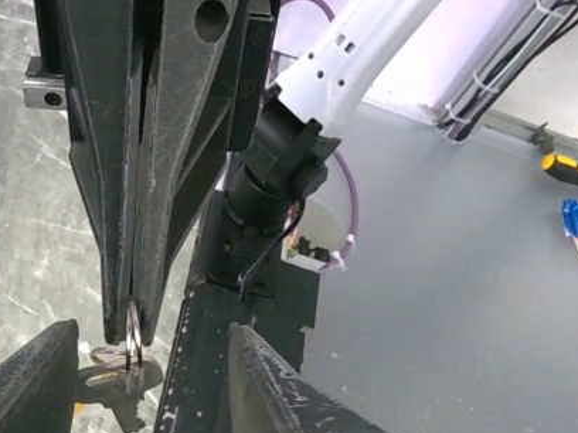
1. I'd like the distance from the camera to the point at 292,135. In millimeters, please. Tell me briefly.
524 mm or so.
2. I'd like the distance from the camera to the point at 478,220. In millimeters, please. Tell me briefly.
783 mm or so.
3. I'd like the distance from the camera to the point at 206,169. In millimeters, please. Tell me briefly.
196 mm or so.
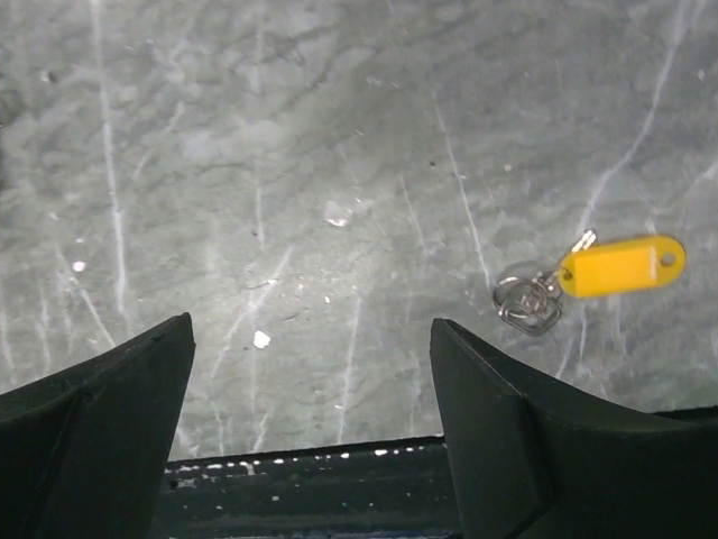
4. I'd like the distance from the camera to the point at 411,344. In millimeters, please. Tell me briefly.
240 mm or so.
5. I'd like the distance from the camera to the point at 230,39. In millimeters, please. Tell me briefly.
199 mm or so.
6. I'd like the distance from the camera to the point at 540,213. In millimeters, please. Tell me briefly.
208 mm or so.
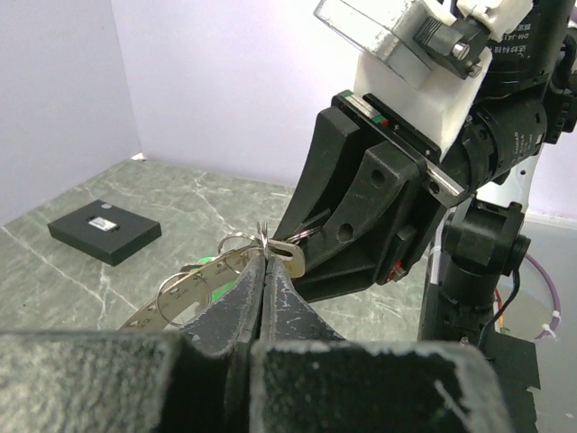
7. I'd like the distance from the camera to the point at 402,88. In millimeters, please. Tell me briefly.
171 mm or so.
8. I'd like the distance from the camera to the point at 103,28. In millimeters, please. Tell me briefly.
796 mm or so.
9. I'd like the distance from the camera to the point at 7,108. In millimeters, please. Tell me briefly.
648 mm or so.
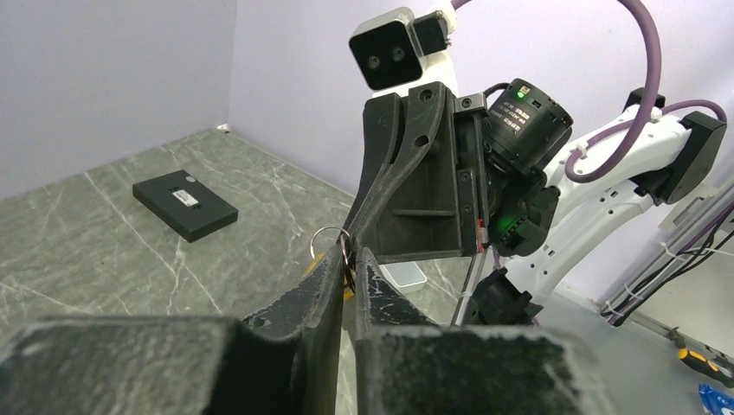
10. I'd like the distance from the camera to the point at 132,365. In millimeters, please. Tell me briefly.
32 mm or so.
11. I'd like the distance from the camera to the point at 584,189. In millimeters, please. Tell me briefly.
374 mm or so.
12. I'd like the distance from the camera to the point at 128,88. In millimeters, please. Tell me briefly.
684 mm or so.
